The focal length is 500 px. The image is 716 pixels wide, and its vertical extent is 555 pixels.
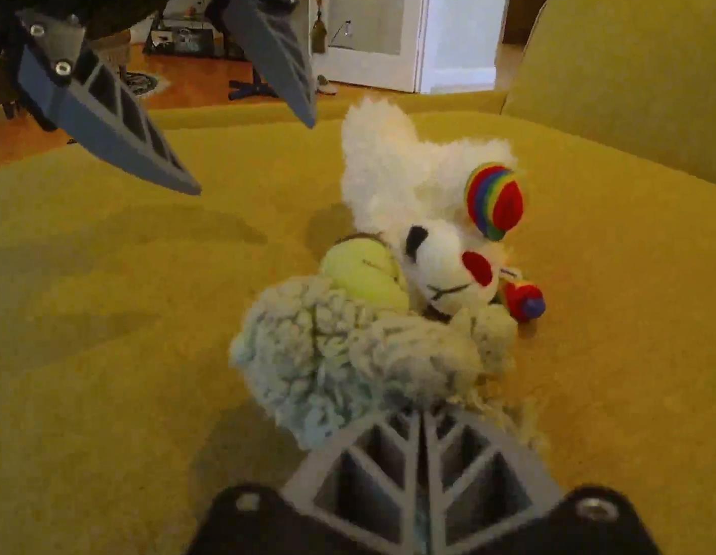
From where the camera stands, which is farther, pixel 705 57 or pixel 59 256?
pixel 705 57

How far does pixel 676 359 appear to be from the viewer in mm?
219

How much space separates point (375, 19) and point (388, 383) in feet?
12.20

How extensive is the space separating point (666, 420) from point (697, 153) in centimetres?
44.3

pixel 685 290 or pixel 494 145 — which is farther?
pixel 685 290

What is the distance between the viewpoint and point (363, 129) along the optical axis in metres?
0.26

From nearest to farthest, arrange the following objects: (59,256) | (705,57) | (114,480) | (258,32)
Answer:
(114,480) → (258,32) → (59,256) → (705,57)

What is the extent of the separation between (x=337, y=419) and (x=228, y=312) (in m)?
0.12

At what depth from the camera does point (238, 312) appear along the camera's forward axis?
0.751 feet

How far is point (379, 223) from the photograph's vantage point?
21.5 centimetres

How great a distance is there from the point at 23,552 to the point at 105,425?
51 mm

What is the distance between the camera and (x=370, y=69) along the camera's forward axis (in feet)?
11.26

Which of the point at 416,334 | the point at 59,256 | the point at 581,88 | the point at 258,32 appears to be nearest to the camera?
the point at 416,334

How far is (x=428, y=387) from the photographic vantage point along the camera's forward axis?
113 mm

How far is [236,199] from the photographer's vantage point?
0.33 meters

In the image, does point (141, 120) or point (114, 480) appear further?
point (141, 120)

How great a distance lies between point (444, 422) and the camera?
0.342ft

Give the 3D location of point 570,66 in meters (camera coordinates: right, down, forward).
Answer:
(0.302, -0.307, 0.658)

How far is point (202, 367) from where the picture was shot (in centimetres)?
20.1

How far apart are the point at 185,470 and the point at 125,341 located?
76mm

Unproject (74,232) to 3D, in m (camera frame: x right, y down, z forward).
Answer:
(-0.170, -0.026, 0.294)

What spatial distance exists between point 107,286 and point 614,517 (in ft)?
0.80

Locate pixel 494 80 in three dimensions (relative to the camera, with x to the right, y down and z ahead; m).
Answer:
(1.069, -1.581, 3.753)
